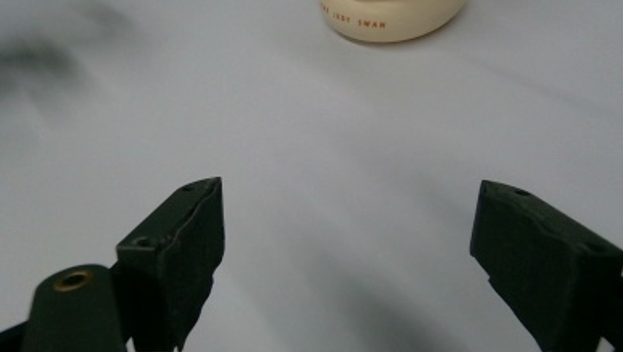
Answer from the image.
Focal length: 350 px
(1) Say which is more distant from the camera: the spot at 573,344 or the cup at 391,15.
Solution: The cup at 391,15
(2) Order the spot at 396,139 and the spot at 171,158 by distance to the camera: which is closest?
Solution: The spot at 396,139
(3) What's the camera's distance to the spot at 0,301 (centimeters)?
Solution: Approx. 18.3 cm
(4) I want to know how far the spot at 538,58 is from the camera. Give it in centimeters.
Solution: Approx. 19.6 cm
